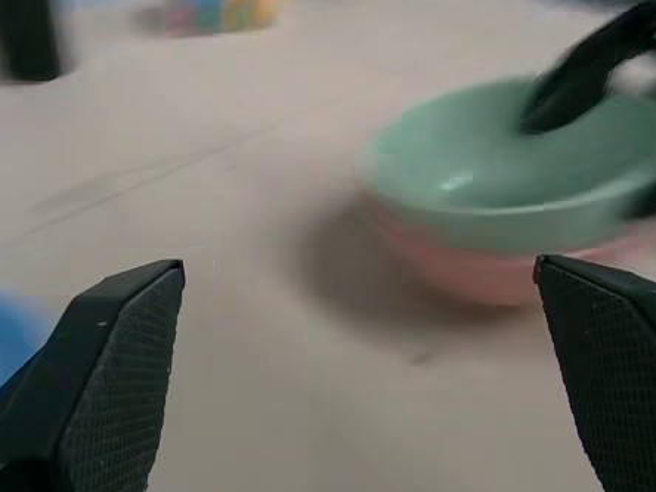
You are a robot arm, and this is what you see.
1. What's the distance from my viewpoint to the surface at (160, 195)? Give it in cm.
36.6 centimeters
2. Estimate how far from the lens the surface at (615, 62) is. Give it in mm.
275 millimeters
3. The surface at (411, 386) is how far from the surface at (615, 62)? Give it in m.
0.179 meters
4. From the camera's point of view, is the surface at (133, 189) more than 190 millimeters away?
yep
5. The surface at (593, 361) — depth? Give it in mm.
86 millimeters
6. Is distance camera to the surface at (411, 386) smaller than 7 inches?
nope
